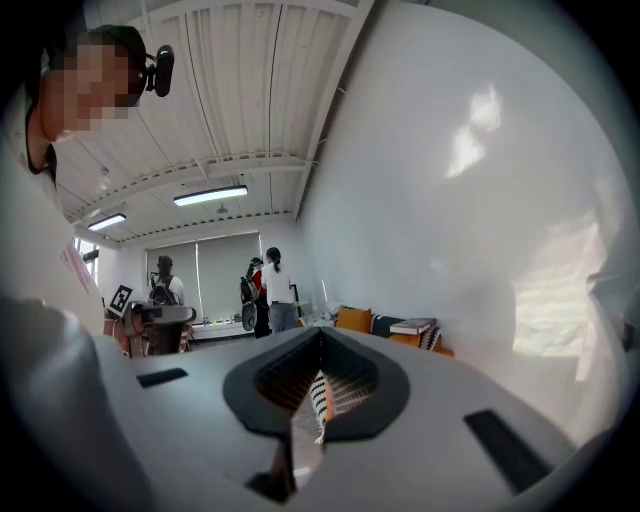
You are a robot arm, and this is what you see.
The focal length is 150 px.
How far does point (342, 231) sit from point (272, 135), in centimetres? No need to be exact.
146 centimetres
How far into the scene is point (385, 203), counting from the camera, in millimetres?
926 millimetres
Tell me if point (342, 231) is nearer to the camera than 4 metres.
Yes
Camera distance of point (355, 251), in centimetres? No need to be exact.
140 centimetres
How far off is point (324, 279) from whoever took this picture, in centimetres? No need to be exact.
242 centimetres
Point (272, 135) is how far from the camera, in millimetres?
1510 millimetres
